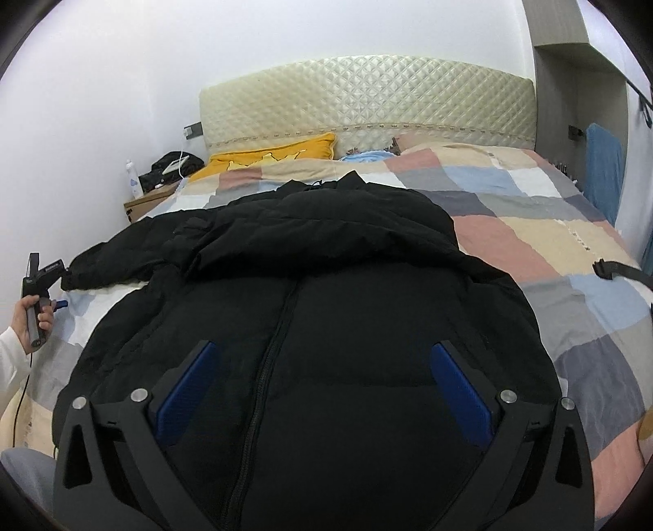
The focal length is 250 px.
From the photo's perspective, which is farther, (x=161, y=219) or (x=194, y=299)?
(x=161, y=219)

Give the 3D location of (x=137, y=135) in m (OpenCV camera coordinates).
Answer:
(-1.142, -0.821, 1.062)

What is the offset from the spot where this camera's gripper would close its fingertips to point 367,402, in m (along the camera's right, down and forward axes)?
(0.031, 0.059, 0.030)

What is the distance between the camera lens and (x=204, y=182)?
2.884 feet

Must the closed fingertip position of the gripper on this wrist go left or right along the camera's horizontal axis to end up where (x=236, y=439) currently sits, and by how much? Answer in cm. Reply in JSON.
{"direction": "left", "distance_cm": 6.5}

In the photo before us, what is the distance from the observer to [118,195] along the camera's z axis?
101.4 centimetres

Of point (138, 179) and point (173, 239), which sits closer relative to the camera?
point (173, 239)

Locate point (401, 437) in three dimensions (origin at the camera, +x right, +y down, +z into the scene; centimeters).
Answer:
(5.2, 11.1, 13.3)

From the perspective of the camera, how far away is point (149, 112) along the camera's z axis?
110.3cm

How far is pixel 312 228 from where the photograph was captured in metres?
0.307

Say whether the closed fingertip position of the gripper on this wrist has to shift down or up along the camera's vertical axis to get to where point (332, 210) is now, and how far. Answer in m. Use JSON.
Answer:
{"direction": "up", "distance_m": 0.114}

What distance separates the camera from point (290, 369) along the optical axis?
0.191 meters

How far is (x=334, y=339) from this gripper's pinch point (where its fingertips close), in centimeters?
9.2

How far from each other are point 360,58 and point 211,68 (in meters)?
0.805

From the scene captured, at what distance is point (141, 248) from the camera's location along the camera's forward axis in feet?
1.459

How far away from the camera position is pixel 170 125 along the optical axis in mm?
1175

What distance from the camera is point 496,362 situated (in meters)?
0.180

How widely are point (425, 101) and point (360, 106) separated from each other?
302 millimetres

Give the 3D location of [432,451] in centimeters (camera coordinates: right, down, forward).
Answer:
(7.1, 11.9, 12.0)

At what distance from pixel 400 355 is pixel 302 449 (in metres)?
0.110

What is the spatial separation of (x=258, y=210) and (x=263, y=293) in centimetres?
13.1

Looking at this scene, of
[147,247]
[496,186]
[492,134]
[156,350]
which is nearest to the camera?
[156,350]

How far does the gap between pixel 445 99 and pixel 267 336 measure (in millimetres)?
1195

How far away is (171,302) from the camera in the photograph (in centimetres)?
31.7

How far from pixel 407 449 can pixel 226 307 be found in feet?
0.780

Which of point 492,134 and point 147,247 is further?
point 492,134

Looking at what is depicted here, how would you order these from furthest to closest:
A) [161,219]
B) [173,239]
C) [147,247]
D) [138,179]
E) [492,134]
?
1. [138,179]
2. [492,134]
3. [161,219]
4. [147,247]
5. [173,239]
